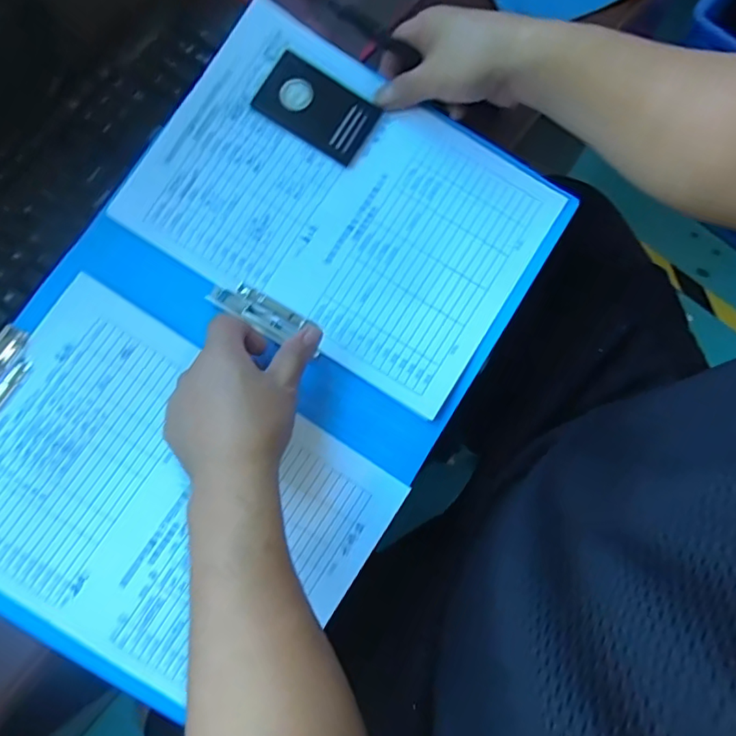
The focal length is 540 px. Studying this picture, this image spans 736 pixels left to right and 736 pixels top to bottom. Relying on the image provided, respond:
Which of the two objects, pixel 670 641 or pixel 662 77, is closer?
pixel 670 641

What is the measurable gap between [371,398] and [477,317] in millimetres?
104

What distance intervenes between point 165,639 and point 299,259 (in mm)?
294

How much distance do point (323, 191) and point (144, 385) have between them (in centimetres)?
20.3

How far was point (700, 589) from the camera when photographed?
0.742 feet

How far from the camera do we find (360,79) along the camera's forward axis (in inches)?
17.13

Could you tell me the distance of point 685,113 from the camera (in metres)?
0.350

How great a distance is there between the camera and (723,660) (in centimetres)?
18.7

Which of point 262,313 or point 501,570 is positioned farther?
point 262,313

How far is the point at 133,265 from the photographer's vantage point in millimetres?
418

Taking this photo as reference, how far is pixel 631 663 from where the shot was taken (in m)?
0.221

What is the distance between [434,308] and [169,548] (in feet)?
0.867

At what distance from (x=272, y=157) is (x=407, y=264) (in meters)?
0.136

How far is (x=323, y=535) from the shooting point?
39.4 cm

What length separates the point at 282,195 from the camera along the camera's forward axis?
42.6 cm

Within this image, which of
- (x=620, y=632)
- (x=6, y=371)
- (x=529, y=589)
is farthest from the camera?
(x=6, y=371)

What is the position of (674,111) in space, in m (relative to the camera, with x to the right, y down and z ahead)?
(0.199, -0.167, 0.352)

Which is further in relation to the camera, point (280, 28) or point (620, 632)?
point (280, 28)

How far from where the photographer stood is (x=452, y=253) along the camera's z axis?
429mm

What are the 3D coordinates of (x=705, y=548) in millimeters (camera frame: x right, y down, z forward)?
(153, 81, 245)

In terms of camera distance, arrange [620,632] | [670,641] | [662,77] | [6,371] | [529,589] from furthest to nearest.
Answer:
[6,371] → [662,77] → [529,589] → [620,632] → [670,641]

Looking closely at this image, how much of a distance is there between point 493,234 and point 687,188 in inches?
5.27

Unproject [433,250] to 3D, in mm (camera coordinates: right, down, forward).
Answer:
(52, -93, 429)
